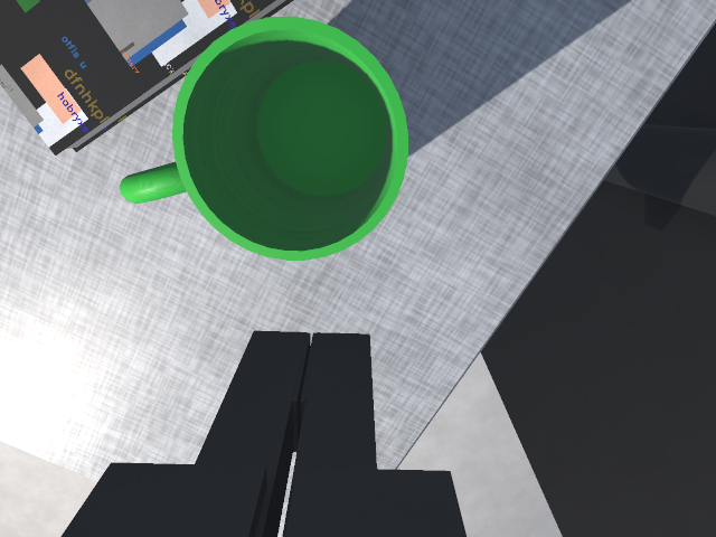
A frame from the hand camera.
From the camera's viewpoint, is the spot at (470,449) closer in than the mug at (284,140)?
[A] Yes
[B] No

B

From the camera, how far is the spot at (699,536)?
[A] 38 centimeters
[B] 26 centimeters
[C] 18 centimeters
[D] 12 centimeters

A

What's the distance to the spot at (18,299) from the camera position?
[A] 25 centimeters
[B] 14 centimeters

A

